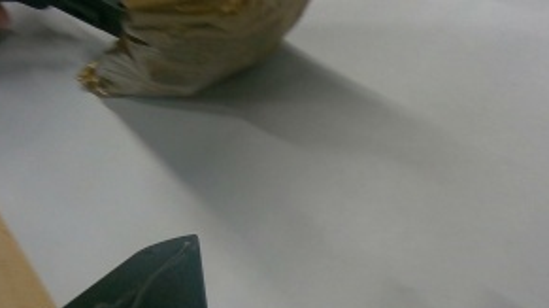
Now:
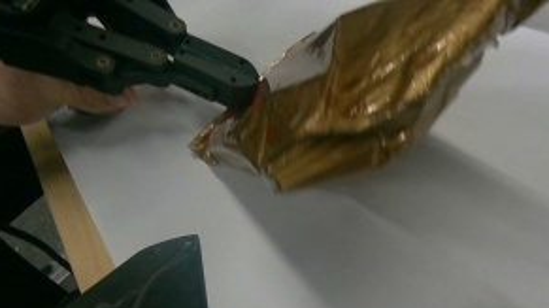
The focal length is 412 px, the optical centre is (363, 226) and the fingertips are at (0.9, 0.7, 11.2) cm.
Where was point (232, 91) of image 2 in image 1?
[120, 16]
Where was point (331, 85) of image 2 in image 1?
out of view
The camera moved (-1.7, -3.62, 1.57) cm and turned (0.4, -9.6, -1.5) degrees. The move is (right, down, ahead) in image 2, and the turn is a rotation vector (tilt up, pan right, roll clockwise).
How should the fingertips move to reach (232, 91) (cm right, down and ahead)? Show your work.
Match in image 1: (120, 16)
Lens distortion: small
Without the rotation = (120, 16) rotated by (-0.4, 9.6, 1.5) degrees = (211, 31)
Shift in y = 31 - 91 = -60 px
Pixels from centre = 31 - 226 = -195 px
Depth = (focal length * move down - pixels from centre * move ahead) / shift = (412 * (-3.62) - (-195) * 1.57) / (-60) = (-1491.44 - (-306.15)) / (-60) = -1185.29 / (-60) = 19.8 cm
Right of the camera = (x - centre x) * depth / focal length = (232 - 363) * 19.8 / 412 = -6.3 cm
Down from the camera = (y - centre y) * depth / focal length = (91 - 226) * 19.8 / 412 = -6.5 cm
From the fingertips = (right, down, depth) - fingertips = (-6.3, -6.5, 19.8) - (0.9, 0.7, 11.2) = (-7.2, -7.2, 8.6) cm
Would closing now pinch that exact spot? no
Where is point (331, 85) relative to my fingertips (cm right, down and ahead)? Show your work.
Match in image 1: out of view, so can't triangulate
Depth by eye ≈ 12.0 cm
Right of the camera = (x - centre x) * depth / focal length = (331 - 363) * 12.0 / 412 = -0.9 cm
Down from the camera = (y - centre y) * depth / focal length = (85 - 226) * 12.0 / 412 = -4.1 cm
From the fingertips = (right, down, depth) - fingertips = (-0.9, -4.1, 12.0) - (0.9, 0.7, 11.2) = (-1.8, -4.8, 0.8) cm
Would closing now pinch that exact spot? no
